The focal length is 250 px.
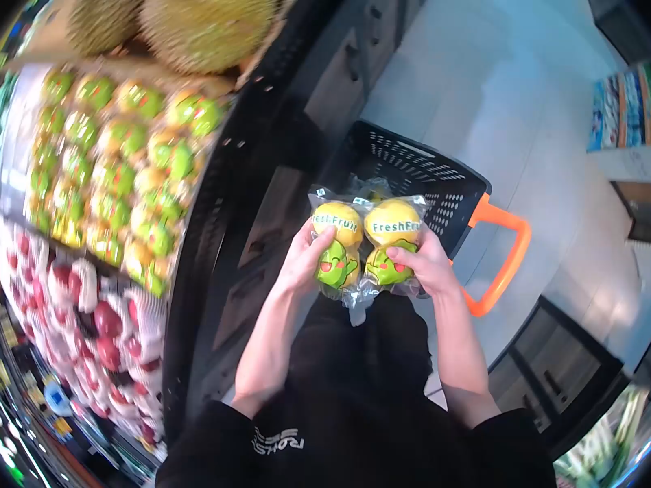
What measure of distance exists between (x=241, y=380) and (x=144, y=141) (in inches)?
17.23

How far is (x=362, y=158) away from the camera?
1.113m

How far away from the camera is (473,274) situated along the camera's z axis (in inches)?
46.33

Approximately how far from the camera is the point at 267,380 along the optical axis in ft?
1.113

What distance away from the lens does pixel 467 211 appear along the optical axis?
62.7cm

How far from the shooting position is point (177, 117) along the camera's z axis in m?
0.314

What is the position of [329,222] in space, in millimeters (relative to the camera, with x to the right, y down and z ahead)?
(5, -30, 345)

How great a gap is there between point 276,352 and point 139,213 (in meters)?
0.343

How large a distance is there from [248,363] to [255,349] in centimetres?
2.6

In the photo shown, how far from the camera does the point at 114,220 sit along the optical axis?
358 millimetres

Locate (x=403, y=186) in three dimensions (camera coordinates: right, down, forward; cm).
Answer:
(36.3, -26.7, 111.1)

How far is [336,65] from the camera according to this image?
1.713ft

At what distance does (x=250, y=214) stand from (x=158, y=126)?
299 mm

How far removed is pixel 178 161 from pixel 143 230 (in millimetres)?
154

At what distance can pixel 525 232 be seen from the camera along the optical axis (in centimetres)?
37.9

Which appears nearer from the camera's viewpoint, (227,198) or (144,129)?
(144,129)

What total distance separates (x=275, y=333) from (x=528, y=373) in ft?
4.318

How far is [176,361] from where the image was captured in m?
0.547

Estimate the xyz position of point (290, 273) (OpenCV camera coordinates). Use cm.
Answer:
(-5.0, 4.2, 35.5)
